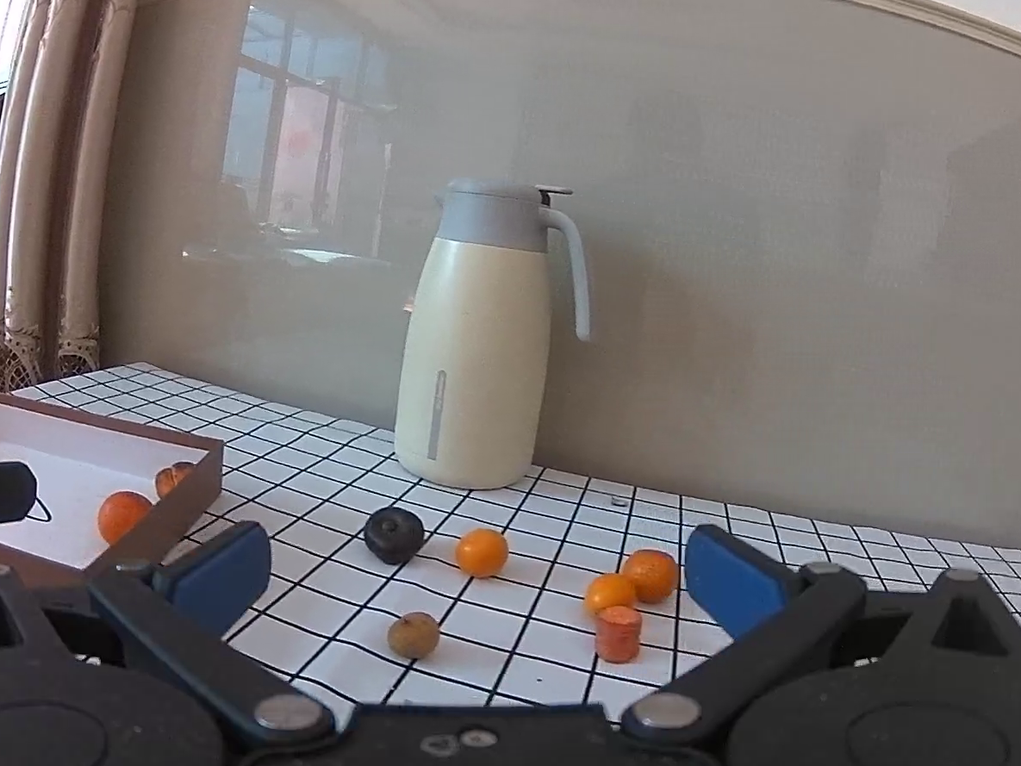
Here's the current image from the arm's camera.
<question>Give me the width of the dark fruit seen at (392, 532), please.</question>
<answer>40 mm.</answer>
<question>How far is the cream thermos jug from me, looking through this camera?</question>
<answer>546 mm.</answer>
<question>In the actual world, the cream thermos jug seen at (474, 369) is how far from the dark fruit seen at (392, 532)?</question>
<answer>171 mm.</answer>
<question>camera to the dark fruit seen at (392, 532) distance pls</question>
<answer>430 mm.</answer>
